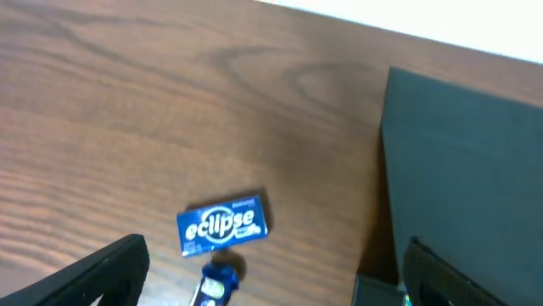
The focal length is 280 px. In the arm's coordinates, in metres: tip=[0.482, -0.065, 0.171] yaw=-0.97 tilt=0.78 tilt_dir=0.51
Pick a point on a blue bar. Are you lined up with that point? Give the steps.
Blue bar: pixel (215, 285)
Where the gripper would land if it went straight down: (254, 246)
Error right in the image ≈ -0.032 m
Error up in the image ≈ -0.030 m
Image right, in the arm's axes = (cos(yaw), sin(yaw)) = (cos(-0.97), sin(-0.97)) = (0.565, -0.825)
Image up, in the arm's axes = (-sin(yaw), cos(yaw)) = (0.825, 0.565)
Move = error right × image right + error up × image up = -0.032 × (0.565, -0.825) + (-0.030) × (0.825, 0.565) = (-0.043, 0.009) m
Target = tip + move = (0.482, -0.065) + (-0.043, 0.009) = (0.439, -0.056) m
Distance to move = √((-0.043)² + 0.009²) = 0.044 m
Lined up (within 0.02 m)? 0.044 ≥ 0.02, so no
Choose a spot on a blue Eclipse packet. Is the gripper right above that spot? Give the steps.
Blue Eclipse packet: pixel (222, 225)
Where the gripper would land if it went straight down: (254, 246)
Error right in the image ≈ -0.030 m
Error up in the image ≈ 0.018 m
Image right, in the arm's axes = (cos(yaw), sin(yaw)) = (cos(-0.97), sin(-0.97)) = (0.565, -0.825)
Image up, in the arm's axes = (-sin(yaw), cos(yaw)) = (0.825, 0.565)
Move = error right × image right + error up × image up = -0.030 × (0.565, -0.825) + 0.018 × (0.825, 0.565) = (-0.002, 0.035) m
Target = tip + move = (0.482, -0.065) + (-0.002, 0.035) = (0.480, -0.030) m
Distance to move = √((-0.002)² + 0.035²) = 0.035 m
Lined up (within 0.02 m)? 0.035 ≥ 0.02, so no
